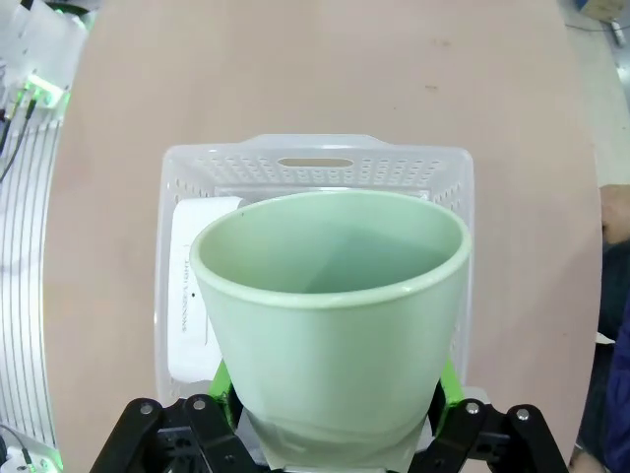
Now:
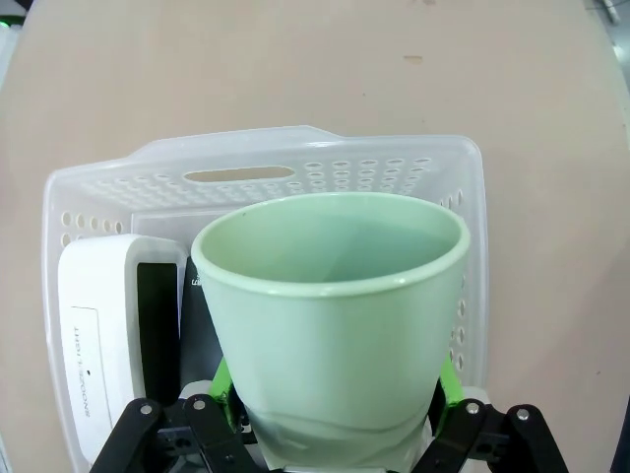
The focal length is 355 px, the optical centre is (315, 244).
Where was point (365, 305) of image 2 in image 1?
moved
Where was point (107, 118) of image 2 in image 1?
[189, 110]
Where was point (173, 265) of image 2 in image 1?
hidden
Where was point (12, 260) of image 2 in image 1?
[86, 221]
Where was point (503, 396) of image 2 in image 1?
[487, 340]
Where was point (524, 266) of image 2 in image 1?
[503, 243]
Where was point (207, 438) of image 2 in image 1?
on the gripper
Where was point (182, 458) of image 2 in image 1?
on the gripper
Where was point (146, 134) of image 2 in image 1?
[225, 127]
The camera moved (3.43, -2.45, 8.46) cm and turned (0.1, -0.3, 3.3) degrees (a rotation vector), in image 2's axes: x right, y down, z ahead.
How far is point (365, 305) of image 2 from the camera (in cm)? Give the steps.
Same point in image 1: it moved, so can't triangulate
Depth by eye: about 6.8 cm
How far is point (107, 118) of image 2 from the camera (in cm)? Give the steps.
Same point in image 1: (189, 110)
Lens distortion: too large to triangulate
Depth by eye: about 23.7 cm
